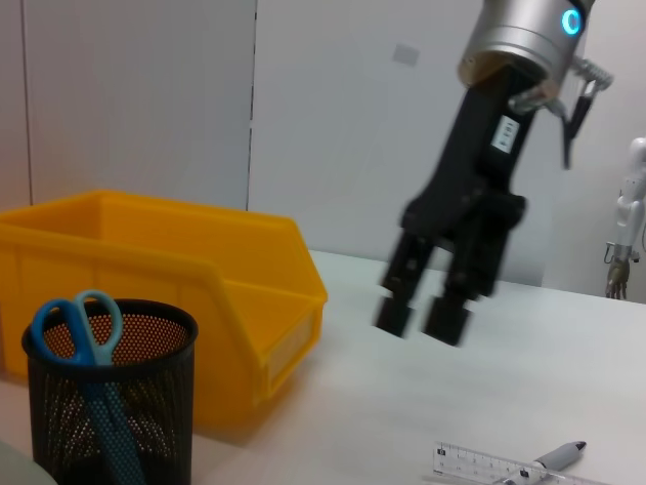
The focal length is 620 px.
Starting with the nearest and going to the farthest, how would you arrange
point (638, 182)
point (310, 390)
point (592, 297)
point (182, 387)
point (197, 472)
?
point (182, 387) → point (197, 472) → point (310, 390) → point (592, 297) → point (638, 182)

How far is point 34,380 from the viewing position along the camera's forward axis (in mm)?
291

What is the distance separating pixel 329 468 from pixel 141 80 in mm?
395

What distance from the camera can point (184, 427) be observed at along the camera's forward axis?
32.0 centimetres

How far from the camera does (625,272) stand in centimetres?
228.0

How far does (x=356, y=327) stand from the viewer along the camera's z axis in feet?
2.00

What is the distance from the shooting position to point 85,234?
20.75 inches

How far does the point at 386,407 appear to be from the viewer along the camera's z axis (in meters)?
0.47

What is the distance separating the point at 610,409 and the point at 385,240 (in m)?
0.39

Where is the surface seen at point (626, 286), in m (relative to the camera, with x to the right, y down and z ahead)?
(1.102, 0.161, 2.306)

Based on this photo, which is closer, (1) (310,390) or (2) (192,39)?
(1) (310,390)

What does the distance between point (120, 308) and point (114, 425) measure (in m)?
0.08

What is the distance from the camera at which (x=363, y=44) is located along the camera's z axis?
0.78 m

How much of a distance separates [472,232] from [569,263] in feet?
7.62

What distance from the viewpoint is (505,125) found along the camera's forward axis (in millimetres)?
348

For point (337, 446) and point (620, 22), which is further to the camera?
point (620, 22)

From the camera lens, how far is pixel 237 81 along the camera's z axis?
2.561 ft

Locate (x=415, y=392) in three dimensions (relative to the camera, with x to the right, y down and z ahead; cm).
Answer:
(7.2, 11.8, 49.2)

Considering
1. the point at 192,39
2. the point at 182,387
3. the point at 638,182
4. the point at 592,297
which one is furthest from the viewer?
the point at 638,182

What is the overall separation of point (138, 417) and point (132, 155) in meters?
0.36

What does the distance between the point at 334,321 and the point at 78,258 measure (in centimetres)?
28.2

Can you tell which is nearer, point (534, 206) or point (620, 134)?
point (534, 206)

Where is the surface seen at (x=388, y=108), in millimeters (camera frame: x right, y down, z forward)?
(82, -169, 787)
